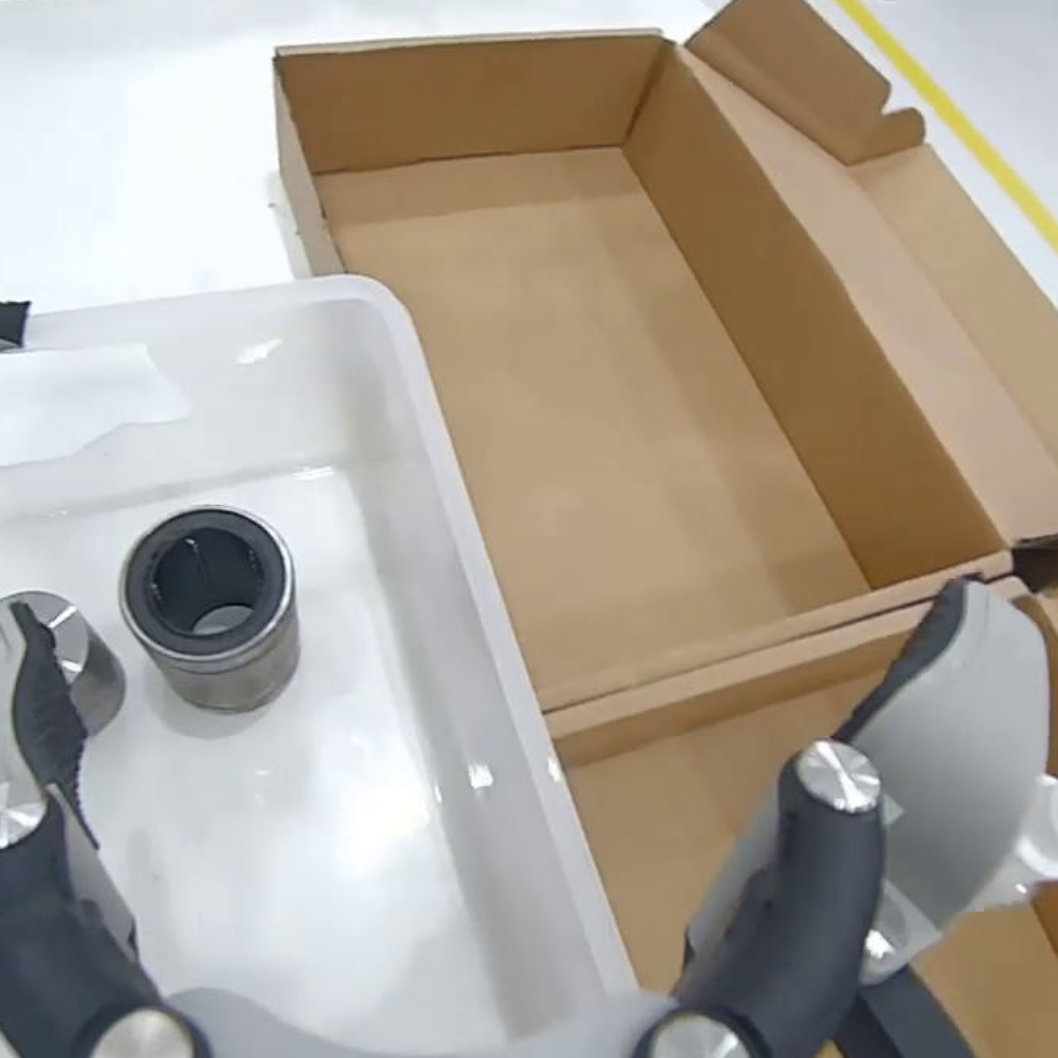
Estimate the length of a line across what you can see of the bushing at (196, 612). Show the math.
Physical span ≈ 4.9 cm
Endpoints: (126, 618), (295, 604)
Span in the image = √((295 − 126)² + (618 − 604)²) = 170 px
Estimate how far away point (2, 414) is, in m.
0.247
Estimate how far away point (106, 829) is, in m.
0.259
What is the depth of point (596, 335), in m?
0.376
